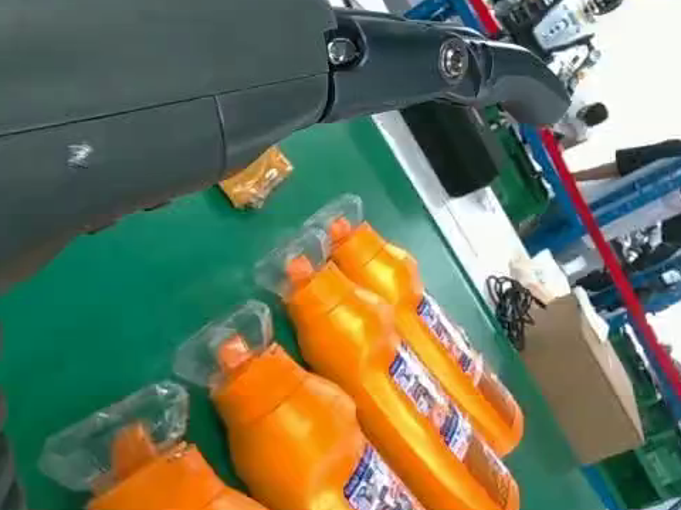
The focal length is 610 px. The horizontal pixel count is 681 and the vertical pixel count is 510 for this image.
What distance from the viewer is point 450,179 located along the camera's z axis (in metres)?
1.021

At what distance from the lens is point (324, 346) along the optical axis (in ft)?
1.435

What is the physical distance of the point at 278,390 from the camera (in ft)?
1.124

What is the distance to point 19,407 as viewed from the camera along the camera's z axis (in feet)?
0.933

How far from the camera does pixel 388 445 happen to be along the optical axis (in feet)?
1.407

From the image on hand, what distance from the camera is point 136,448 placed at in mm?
268

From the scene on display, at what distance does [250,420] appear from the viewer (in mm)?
339

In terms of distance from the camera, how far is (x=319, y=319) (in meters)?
0.439
